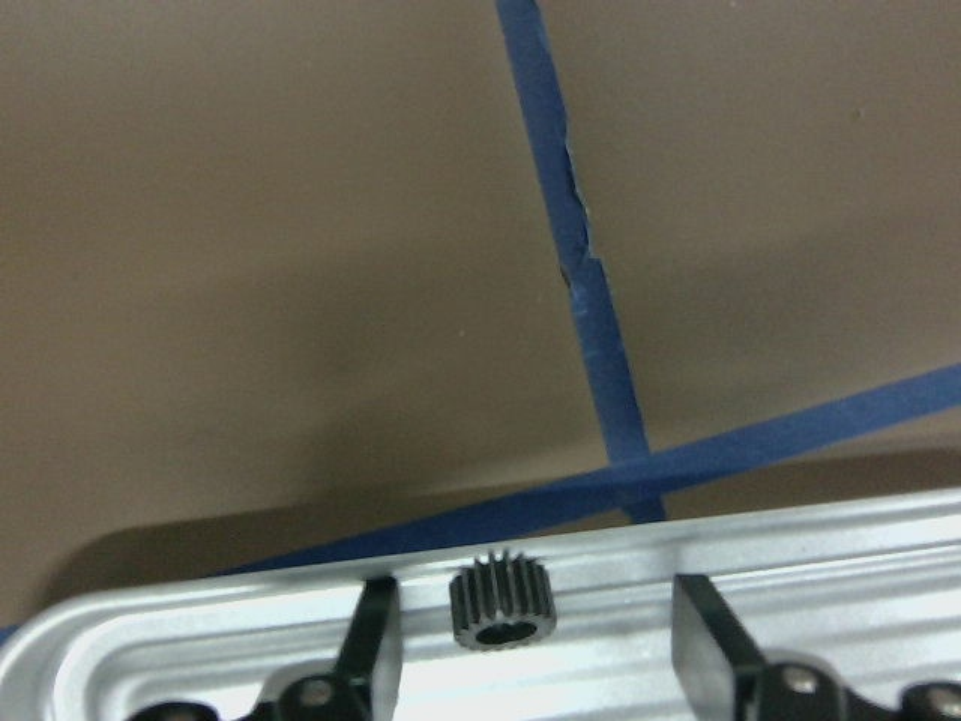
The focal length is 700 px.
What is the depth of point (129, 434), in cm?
15.7
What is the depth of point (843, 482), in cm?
16.8
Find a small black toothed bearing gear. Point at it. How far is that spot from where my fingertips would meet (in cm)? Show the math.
Where the fingertips would meet: at (534, 612), depth ≈ 16.0 cm
Small black toothed bearing gear: at (502, 601), depth ≈ 13.8 cm
Forward = object depth - fingertip depth = 13.8 - 16.0 = -2.2 cm
Right of the fingertips ≈ -0.8 cm
Down from the fingertips ≈ -1.0 cm
Distance = sqrt(forward^2 + right^2 + down^2) = sqrt((-2.2)^2 + (-0.8)^2 + (-1.0)^2) = 2.5 cm
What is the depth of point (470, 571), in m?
0.142
